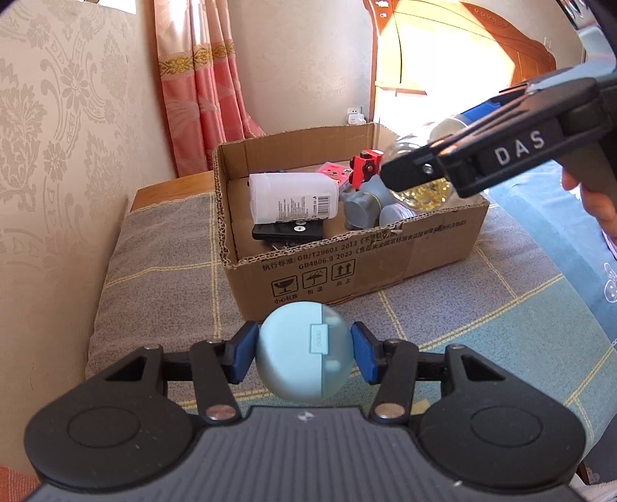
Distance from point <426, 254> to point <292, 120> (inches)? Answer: 52.6 inches
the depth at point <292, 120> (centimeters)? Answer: 137.0 centimeters
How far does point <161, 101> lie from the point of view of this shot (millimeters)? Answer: 693 millimeters
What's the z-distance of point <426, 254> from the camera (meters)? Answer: 0.253 meters
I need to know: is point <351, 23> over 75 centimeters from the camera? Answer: Yes
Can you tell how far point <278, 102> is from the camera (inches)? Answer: 50.5 inches
